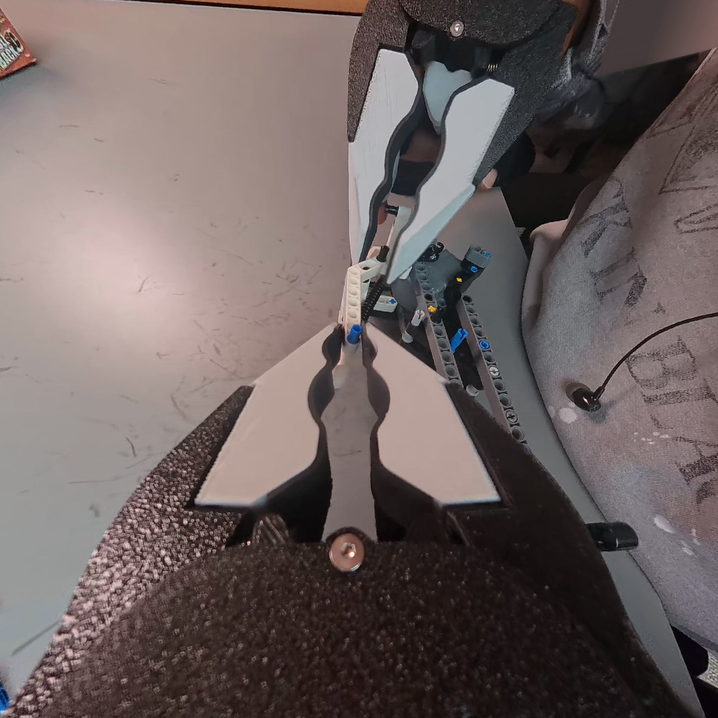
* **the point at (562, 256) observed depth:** 21.6 cm
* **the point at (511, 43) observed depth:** 12.9 cm
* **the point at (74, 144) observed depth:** 29.1 cm
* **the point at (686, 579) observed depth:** 15.6 cm
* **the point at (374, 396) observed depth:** 10.9 cm
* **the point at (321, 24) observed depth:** 42.5 cm
